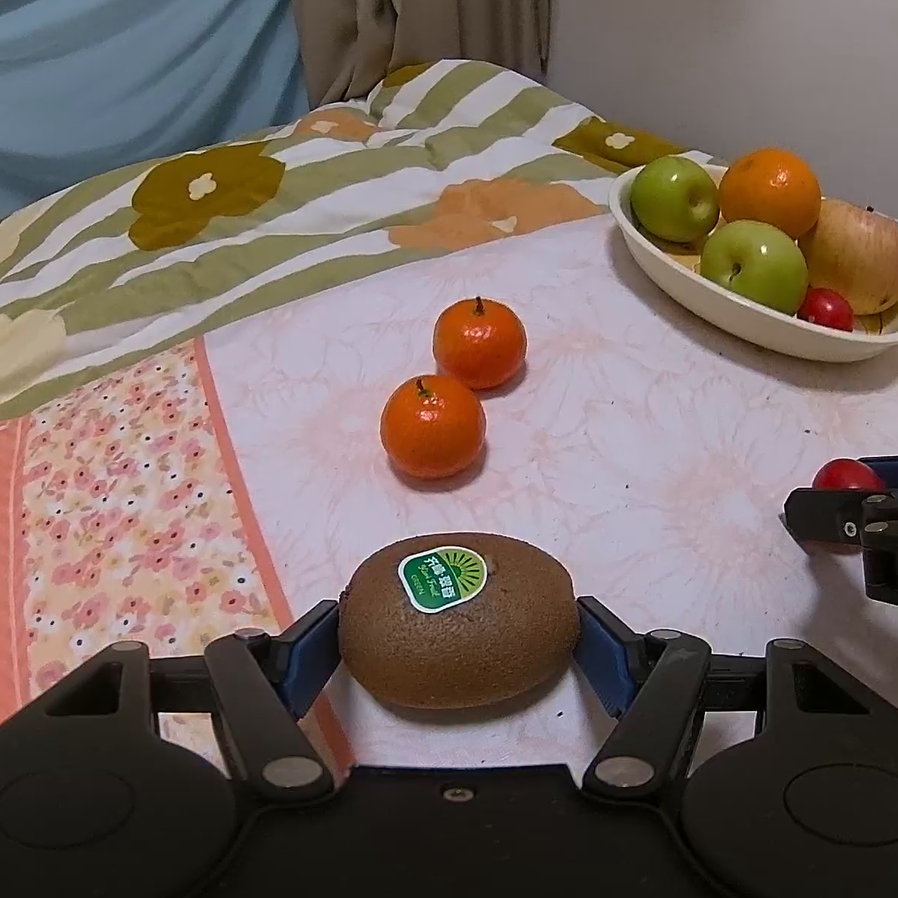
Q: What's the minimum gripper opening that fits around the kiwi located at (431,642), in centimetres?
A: I'd say 5.9 centimetres.
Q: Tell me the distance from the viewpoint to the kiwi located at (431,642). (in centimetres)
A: I'd estimate 12.3 centimetres.
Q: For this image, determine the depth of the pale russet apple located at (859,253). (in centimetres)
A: 21.9 centimetres or so.
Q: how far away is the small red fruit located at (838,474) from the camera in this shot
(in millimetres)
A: I'd estimate 169 millimetres.
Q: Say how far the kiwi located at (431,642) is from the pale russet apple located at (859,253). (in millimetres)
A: It comes to 282 millimetres.
